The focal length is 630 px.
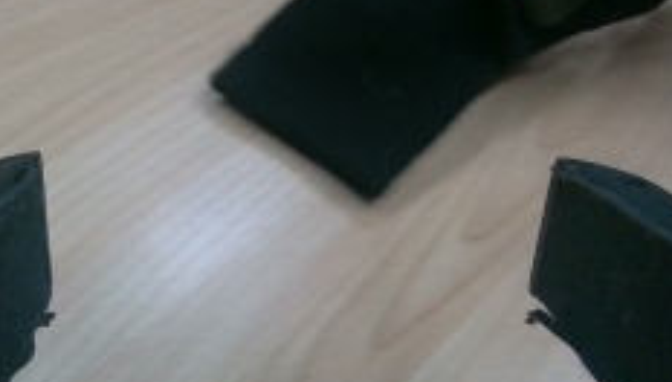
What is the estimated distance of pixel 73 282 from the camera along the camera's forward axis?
0.513 feet

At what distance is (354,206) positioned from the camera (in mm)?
197

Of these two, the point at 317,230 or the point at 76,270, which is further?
the point at 317,230

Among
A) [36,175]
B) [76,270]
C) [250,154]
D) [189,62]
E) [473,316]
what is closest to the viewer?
[36,175]

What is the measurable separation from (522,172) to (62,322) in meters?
0.156

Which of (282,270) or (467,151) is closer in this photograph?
(282,270)

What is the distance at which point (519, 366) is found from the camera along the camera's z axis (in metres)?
0.174

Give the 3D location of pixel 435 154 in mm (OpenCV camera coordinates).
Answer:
(33, -13, 222)

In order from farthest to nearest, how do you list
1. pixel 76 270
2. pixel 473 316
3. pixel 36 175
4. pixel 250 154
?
pixel 250 154 → pixel 473 316 → pixel 76 270 → pixel 36 175

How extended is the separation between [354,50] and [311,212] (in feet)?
0.214

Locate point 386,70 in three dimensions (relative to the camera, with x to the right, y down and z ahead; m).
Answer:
(0.017, -0.042, 0.222)

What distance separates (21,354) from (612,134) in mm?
230

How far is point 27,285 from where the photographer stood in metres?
0.079

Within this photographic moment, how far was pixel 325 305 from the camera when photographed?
0.171m

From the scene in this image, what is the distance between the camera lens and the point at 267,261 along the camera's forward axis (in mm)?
176

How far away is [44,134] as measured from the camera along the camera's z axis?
18.6 cm

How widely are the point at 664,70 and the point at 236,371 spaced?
23.5cm

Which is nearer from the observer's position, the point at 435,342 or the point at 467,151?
the point at 435,342

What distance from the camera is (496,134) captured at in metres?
0.236

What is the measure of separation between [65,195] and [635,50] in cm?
25.2

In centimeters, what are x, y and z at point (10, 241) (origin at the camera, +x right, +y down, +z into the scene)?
(-4.2, 0.7, 7.5)

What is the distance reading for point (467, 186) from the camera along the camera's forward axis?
0.706ft
